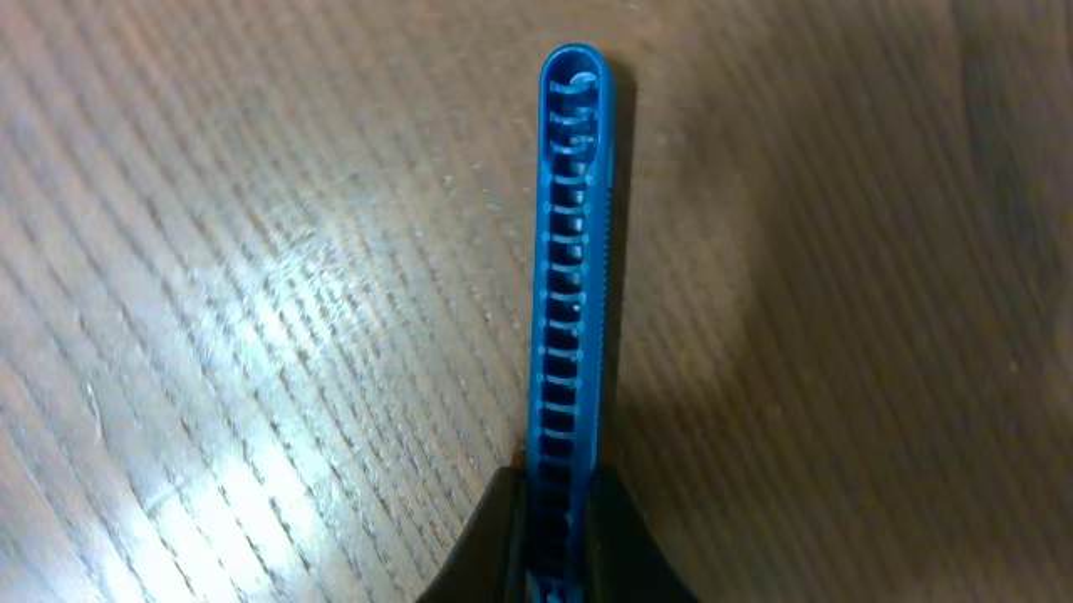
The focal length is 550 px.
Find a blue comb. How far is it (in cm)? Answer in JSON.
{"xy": [575, 170], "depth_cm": 9.0}
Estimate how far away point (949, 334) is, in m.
0.10
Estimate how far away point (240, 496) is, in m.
0.10
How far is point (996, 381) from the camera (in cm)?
9.8
